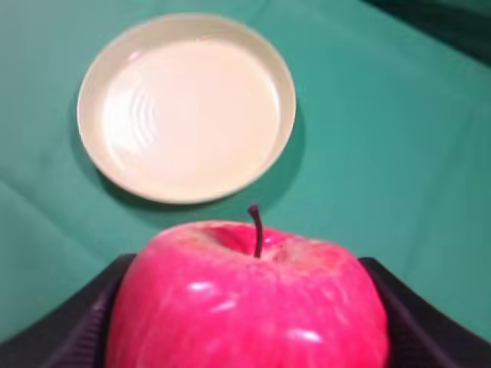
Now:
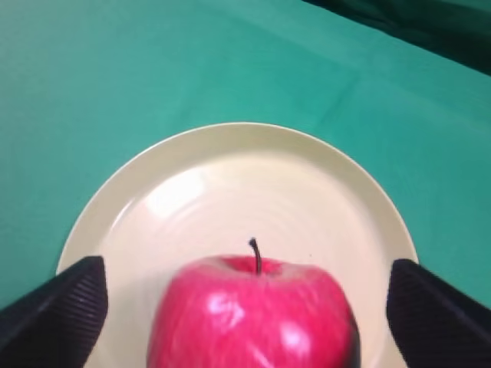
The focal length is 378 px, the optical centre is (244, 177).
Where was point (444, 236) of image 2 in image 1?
[317, 94]
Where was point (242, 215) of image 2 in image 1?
[197, 78]
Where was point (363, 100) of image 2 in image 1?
[279, 15]
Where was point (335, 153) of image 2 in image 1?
[257, 41]
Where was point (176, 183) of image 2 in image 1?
[153, 58]
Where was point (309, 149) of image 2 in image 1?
[241, 39]
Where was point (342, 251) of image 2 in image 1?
[257, 99]
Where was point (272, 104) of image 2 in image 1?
[219, 14]
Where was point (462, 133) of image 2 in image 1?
[336, 38]
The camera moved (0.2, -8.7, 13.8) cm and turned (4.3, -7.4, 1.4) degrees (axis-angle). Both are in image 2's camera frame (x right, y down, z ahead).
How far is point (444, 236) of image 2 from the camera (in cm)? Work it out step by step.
Match in image 1: (317, 94)
Lens distortion: small
Without the rotation = (317, 94) rotated by (-4.3, 7.4, -1.4) degrees = (366, 119)
Shift in y = 119 - 236 = -117 px
Pixels from centre = 119 - 177 = -58 px
Depth = (focal length * move down - pixels from centre * move ahead) / shift = (378 * (-8.7) - (-58) * 13.8) / (-117) = (-3288.6 - (-800.4)) / (-117) = -2488.2 / (-117) = 21.3 cm
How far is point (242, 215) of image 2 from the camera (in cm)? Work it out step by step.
Match in image 1: (197, 78)
Lens distortion: small
Without the rotation = (197, 78) rotated by (-4.3, 7.4, -1.4) degrees = (244, 109)
Shift in y = 109 - 215 = -106 px
Pixels from centre = 109 - 177 = -68 px
Depth = (focal length * move down - pixels from centre * move ahead) / shift = (378 * (-8.7) - (-68) * 13.8) / (-106) = (-3288.6 - (-938.4)) / (-106) = -2350.2 / (-106) = 22.2 cm
